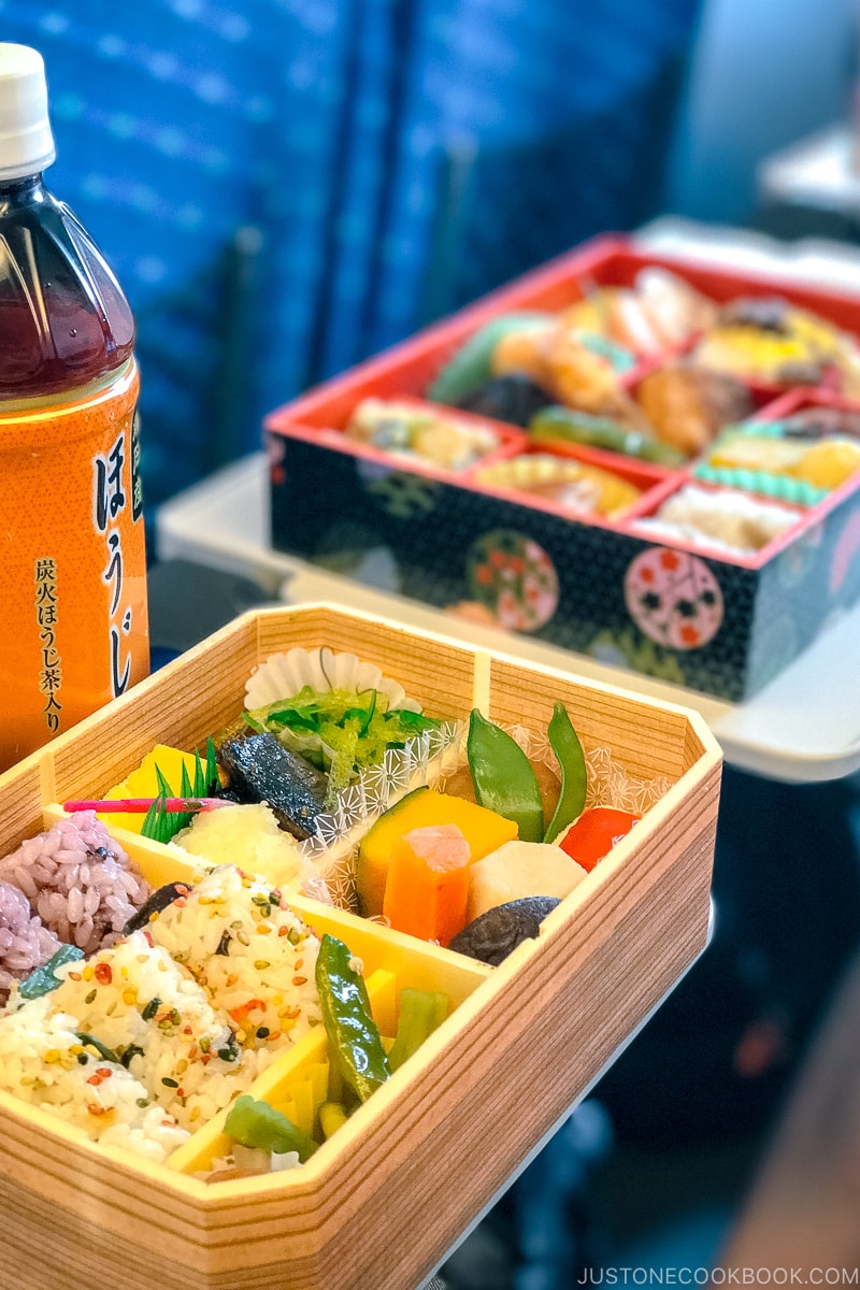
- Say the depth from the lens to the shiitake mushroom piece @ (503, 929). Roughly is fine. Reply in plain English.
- Looks like 0.43 meters.
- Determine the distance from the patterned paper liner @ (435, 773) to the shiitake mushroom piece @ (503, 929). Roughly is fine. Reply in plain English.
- ~0.06 meters
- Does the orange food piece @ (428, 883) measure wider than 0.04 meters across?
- no
